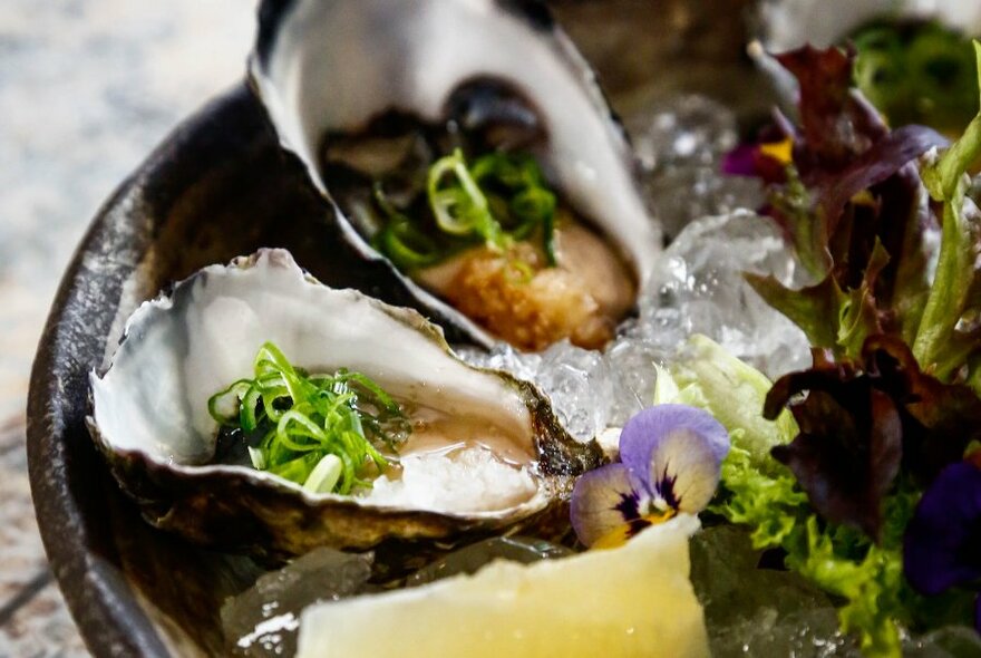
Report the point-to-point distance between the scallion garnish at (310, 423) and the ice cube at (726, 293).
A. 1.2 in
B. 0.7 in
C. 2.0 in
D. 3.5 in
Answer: D
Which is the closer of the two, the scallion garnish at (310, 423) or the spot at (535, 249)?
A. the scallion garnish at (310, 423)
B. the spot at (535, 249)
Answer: A
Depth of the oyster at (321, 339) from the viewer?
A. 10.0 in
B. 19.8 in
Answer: A
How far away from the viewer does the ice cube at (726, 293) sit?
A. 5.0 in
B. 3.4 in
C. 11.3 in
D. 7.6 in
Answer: C
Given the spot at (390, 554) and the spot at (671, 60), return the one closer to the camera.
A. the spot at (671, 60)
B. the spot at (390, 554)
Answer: B
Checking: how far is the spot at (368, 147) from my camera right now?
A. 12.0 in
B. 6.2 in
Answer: A
